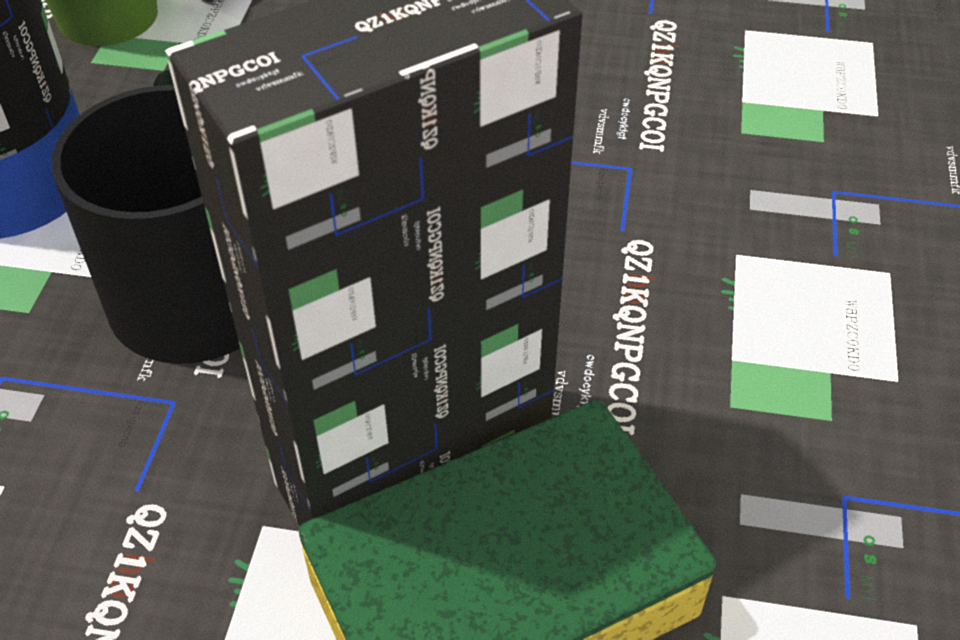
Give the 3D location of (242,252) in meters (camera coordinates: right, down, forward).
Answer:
(-0.058, -0.016, 0.285)

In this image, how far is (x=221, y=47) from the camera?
26.7cm

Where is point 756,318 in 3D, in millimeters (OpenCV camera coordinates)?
(108, -1, 456)

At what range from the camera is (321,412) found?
327 millimetres

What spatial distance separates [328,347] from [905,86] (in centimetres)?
35.9

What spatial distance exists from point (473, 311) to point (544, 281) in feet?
0.080

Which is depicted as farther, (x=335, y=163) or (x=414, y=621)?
(x=414, y=621)

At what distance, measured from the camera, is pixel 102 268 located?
41.1 centimetres

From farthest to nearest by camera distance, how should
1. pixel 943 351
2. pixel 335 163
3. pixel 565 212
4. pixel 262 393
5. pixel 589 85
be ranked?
pixel 589 85 → pixel 943 351 → pixel 262 393 → pixel 565 212 → pixel 335 163

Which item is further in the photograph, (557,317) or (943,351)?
(943,351)

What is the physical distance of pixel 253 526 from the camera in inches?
15.62

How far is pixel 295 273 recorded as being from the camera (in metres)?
0.283

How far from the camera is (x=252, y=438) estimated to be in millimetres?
420

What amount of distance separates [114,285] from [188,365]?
0.146 feet

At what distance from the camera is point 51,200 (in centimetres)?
48.6

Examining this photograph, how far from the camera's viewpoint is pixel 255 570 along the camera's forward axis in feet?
1.266

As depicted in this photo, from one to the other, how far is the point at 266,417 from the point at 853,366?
22.2 centimetres
